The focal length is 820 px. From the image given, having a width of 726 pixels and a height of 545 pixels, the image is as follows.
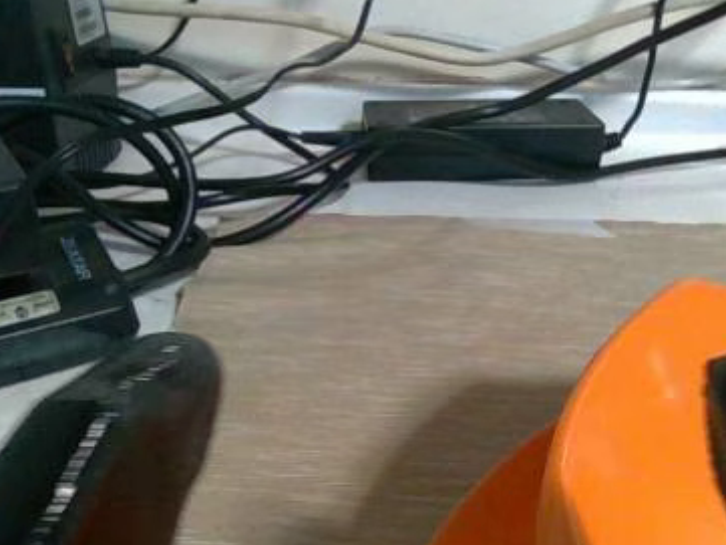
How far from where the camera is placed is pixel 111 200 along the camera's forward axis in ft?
1.260

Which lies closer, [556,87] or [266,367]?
[266,367]

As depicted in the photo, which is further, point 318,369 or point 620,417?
point 318,369

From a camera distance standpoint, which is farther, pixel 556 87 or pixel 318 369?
pixel 556 87

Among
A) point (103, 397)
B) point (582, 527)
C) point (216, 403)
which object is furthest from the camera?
point (582, 527)

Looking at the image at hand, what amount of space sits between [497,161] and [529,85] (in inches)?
2.37

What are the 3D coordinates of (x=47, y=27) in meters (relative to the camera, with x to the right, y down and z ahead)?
(-0.153, -0.119, 0.404)

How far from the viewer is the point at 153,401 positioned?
81 millimetres

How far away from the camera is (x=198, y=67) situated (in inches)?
19.81

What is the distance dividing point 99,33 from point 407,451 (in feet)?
1.052

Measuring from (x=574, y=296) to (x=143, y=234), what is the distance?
189mm

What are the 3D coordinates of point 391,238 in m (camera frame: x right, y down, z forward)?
(0.014, -0.016, 0.388)

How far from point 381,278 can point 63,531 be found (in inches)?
11.47

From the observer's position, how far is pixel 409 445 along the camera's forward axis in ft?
0.826

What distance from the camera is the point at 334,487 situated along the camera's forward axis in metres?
0.235

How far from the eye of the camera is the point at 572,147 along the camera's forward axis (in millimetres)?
462

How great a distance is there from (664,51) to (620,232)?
168mm

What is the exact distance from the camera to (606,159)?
18.85 inches

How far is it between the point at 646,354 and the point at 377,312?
15.7cm

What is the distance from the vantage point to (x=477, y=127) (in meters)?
0.456

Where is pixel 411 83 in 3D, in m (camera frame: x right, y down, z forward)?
(0.030, -0.113, 0.495)

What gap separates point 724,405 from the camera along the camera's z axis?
95mm

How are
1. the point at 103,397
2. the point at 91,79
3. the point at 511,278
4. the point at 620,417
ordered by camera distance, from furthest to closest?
the point at 91,79
the point at 511,278
the point at 620,417
the point at 103,397
